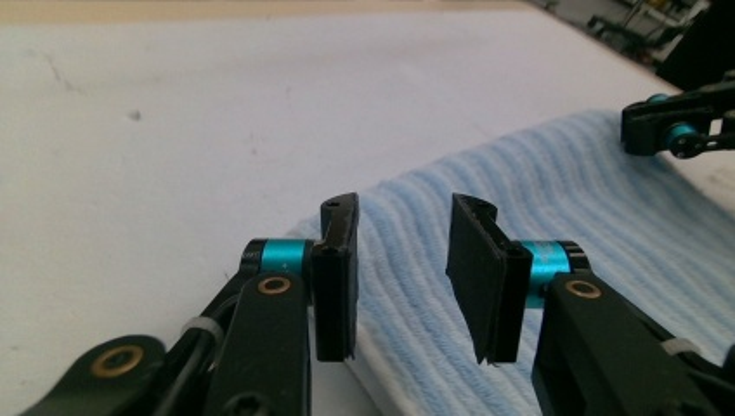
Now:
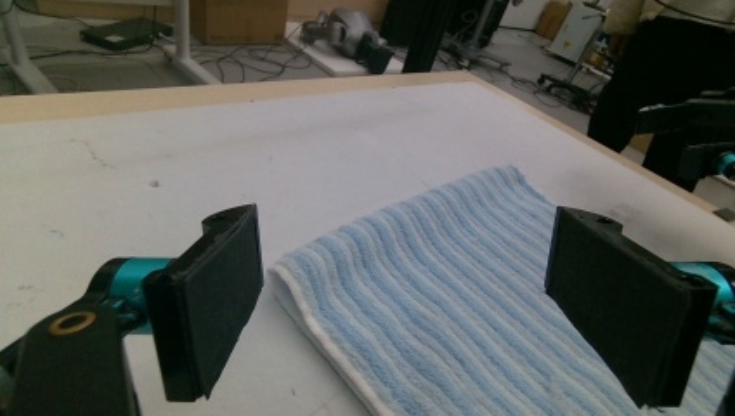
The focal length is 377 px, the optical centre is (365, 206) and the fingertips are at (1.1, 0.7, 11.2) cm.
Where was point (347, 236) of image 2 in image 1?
[393, 195]
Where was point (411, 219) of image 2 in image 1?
[478, 173]
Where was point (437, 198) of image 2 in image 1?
[512, 148]
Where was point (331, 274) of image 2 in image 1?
[372, 242]
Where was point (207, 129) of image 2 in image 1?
[208, 48]
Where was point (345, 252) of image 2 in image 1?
[391, 213]
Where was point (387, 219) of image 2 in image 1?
[446, 173]
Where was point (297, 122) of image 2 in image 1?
[323, 45]
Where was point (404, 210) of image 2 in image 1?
[468, 161]
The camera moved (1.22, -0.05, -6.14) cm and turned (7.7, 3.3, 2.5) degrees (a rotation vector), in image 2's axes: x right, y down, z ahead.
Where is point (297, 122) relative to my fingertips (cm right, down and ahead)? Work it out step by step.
Match in image 1: (323, 45)
Lens distortion: small
With the camera's turn undone = (323, 45) rotated by (-7.7, -3.3, -2.5) degrees = (298, 103)
Disparity in y = 103 - 122 = -19 px
Pixels from centre = 103 - 206 = -103 px
Depth = (focal length × move down - pixels from centre × move ahead) / disparity = (377 × (-0.05) - (-103) × (-6.14)) / (-19) = (-18.85 - 632.42) / (-19) = -651.27 / (-19) = 34.3 cm
Right of the camera = (x - centre x) × depth / focal length = (297 - 365) × 34.3 / 377 = -6.2 cm
Down from the camera = (y - centre y) × depth / focal length = (122 - 206) × 34.3 / 377 = -7.6 cm
Offset = (right, down, depth) - fingertips = (-6.2, -7.6, 34.3) - (1.1, 0.7, 11.2) = (-7.3, -8.3, 23.1) cm
Between the fingers? no
